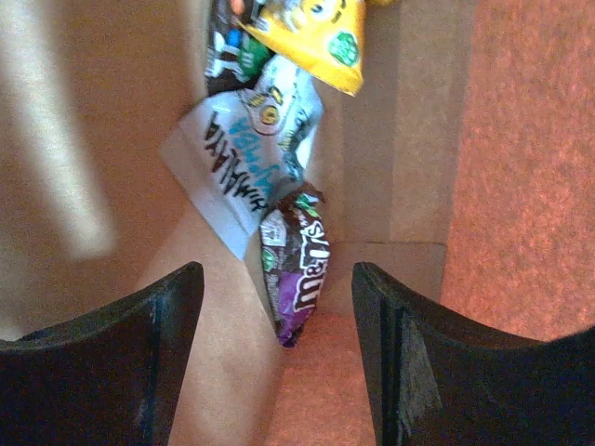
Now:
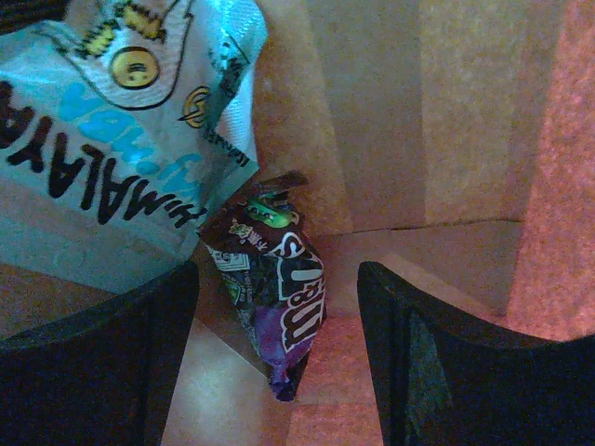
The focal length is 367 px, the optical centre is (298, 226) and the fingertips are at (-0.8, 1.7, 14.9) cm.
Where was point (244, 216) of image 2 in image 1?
[295, 205]
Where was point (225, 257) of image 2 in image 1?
[270, 236]
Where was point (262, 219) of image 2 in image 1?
[305, 209]
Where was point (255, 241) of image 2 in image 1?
[301, 218]
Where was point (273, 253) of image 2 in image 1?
[307, 230]
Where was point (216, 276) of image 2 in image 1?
[261, 248]
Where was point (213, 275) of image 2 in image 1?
[259, 247]
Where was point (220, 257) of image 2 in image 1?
[267, 235]
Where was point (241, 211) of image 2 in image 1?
[294, 201]
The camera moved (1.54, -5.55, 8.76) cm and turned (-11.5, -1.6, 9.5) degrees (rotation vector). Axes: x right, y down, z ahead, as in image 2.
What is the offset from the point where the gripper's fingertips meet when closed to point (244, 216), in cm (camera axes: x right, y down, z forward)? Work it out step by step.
Match in image 1: (295, 205)
Lens distortion: small
Without the rotation = (295, 205) rotated by (11.5, 1.6, -9.5) degrees = (296, 130)
Shift in y = 130 - 216 = -86 px
Pixels from centre = 130 - 226 = -96 px
Depth = (focal length * move down - pixels from centre * move ahead) / shift = (367 * (-5.55) - (-96) * 8.76) / (-86) = (-2036.85 - (-840.96)) / (-86) = -1195.89 / (-86) = 13.9 cm
Right of the camera = (x - centre x) * depth / focal length = (244 - 298) * 13.9 / 367 = -2.0 cm
Down from the camera = (y - centre y) * depth / focal length = (216 - 226) * 13.9 / 367 = -0.4 cm
From the fingertips = (right, down, depth) - fingertips = (-2.0, -0.4, 13.9) - (-0.8, 1.7, 14.9) = (-1.2, -2.1, -1.0) cm
Between the fingers? no
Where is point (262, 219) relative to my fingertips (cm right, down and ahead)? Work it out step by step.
Match in image 1: (305, 209)
Lens distortion: small
Without the rotation = (305, 209) rotated by (11.5, 1.6, -9.5) degrees = (306, 132)
Shift in y = 132 - 219 = -87 px
Pixels from centre = 132 - 226 = -94 px
Depth = (focal length * move down - pixels from centre * move ahead) / shift = (367 * (-5.55) - (-94) * 8.76) / (-87) = (-2036.85 - (-823.44)) / (-87) = -1213.41 / (-87) = 13.9 cm
Right of the camera = (x - centre x) * depth / focal length = (262 - 298) * 13.9 / 367 = -1.4 cm
Down from the camera = (y - centre y) * depth / focal length = (219 - 226) * 13.9 / 367 = -0.3 cm
From the fingertips = (right, down, depth) - fingertips = (-1.4, -0.3, 13.9) - (-0.8, 1.7, 14.9) = (-0.6, -2.0, -1.0) cm
Between the fingers? no
